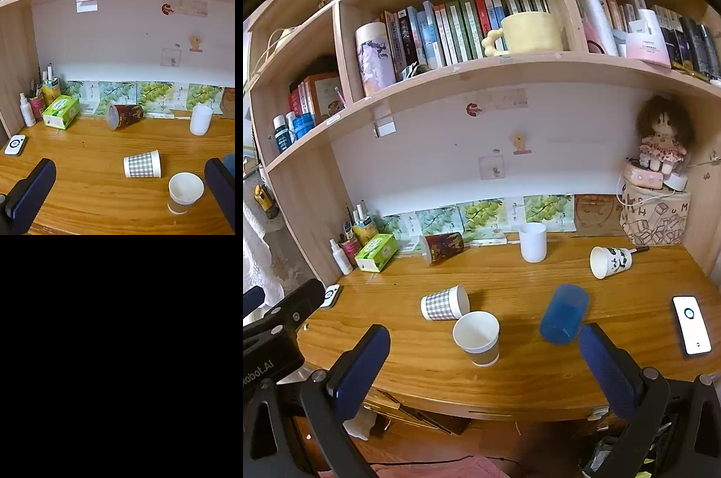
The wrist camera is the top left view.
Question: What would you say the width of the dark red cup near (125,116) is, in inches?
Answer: approximately 3 inches

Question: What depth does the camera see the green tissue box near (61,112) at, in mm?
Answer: approximately 591 millimetres

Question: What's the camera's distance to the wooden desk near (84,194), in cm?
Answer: approximately 39 centimetres

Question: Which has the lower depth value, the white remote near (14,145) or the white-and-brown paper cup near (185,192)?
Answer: the white-and-brown paper cup

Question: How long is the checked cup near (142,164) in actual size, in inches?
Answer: approximately 3 inches

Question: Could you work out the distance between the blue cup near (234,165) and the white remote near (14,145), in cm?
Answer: approximately 66 centimetres

